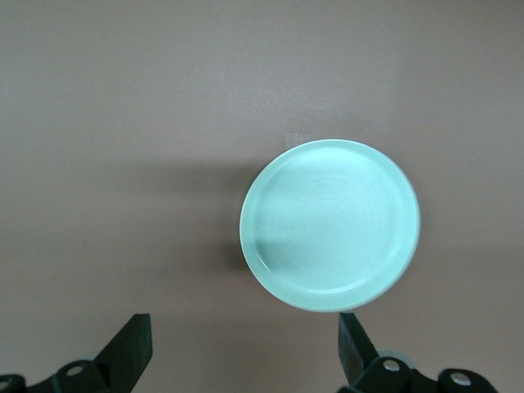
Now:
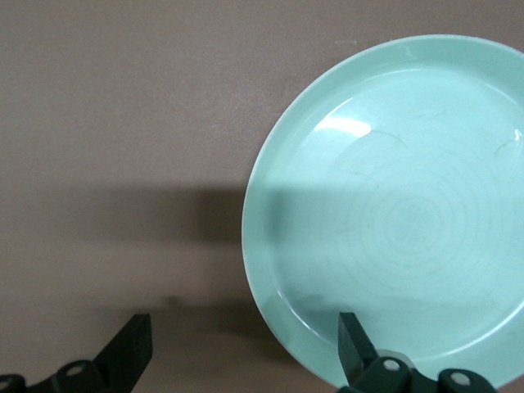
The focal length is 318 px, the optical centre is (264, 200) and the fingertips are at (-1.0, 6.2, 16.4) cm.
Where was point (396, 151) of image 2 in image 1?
[317, 188]
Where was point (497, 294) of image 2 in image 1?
[370, 258]
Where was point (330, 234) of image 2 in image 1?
[284, 229]
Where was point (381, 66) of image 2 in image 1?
[309, 149]
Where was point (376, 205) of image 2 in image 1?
[307, 215]
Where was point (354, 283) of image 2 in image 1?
[295, 251]
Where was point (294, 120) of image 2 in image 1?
[266, 175]
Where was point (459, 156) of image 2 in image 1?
[349, 191]
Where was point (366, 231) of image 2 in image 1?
[302, 227]
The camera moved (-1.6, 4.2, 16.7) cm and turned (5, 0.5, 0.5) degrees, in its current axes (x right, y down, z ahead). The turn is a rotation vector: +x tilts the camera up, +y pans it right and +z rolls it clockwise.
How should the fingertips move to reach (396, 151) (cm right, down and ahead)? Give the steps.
Same point in image 1: (317, 188)
Lens distortion: small
Corrected for the turn = (317, 188) rotated by (-5, -0.5, -0.5) degrees = (314, 215)
Shift in x = 314 - 396 = -82 px
Pixels from centre = 314 - 264 = 50 px
Depth = (focal length · move right - pixels from centre · move ahead) / shift = (318 · (-1.6) - 50 · 16.7) / (-82) = (-508.8 - 835) / (-82) = -1343.8 / (-82) = 16.4 cm
Right of the camera = (x - centre x) · depth / focal length = (396 - 264) · 16.4 / 318 = 6.8 cm
Down from the camera = (y - centre y) · depth / focal length = (151 - 200) · 16.4 / 318 = -2.5 cm
From the fingertips = (right, down, depth) - fingertips = (6.8, -2.5, 16.4) - (-1.0, 6.2, 16.4) = (7.8, -8.7, 0.0) cm
Between the fingers? no
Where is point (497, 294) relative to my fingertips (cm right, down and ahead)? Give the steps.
Same point in image 1: (370, 258)
Lens distortion: small
Corrected for the turn = (370, 258) rotated by (-5, -0.5, -0.5) degrees = (370, 286)
Shift in x = 370 - 497 = -127 px
Pixels from centre = 370 - 264 = 106 px
Depth = (focal length · move right - pixels from centre · move ahead) / shift = (318 · (-1.6) - 106 · 16.7) / (-127) = (-508.8 - 1770.2) / (-127) = -2279 / (-127) = 17.9 cm
Right of the camera = (x - centre x) · depth / focal length = (497 - 264) · 17.9 / 318 = 13.1 cm
Down from the camera = (y - centre y) · depth / focal length = (294 - 200) · 17.9 / 318 = 5.3 cm
From the fingertips = (right, down, depth) - fingertips = (13.1, 5.3, 17.9) - (-1.0, 6.2, 16.4) = (14.1, -0.9, 1.5) cm
Between the fingers? no
